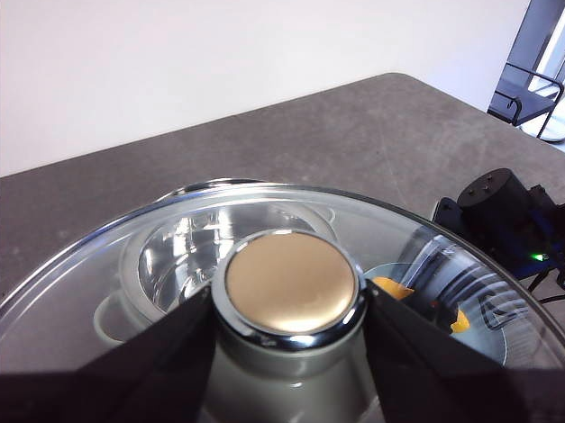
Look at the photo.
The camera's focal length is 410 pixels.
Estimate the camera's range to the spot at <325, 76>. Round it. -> 1.04 meters.
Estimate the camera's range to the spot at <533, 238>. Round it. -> 0.38 meters.
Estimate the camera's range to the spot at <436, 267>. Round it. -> 0.18 meters.
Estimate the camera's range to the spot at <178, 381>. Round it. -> 0.09 meters.
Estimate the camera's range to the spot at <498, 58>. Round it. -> 1.47 meters.
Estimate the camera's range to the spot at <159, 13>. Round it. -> 0.73 meters.
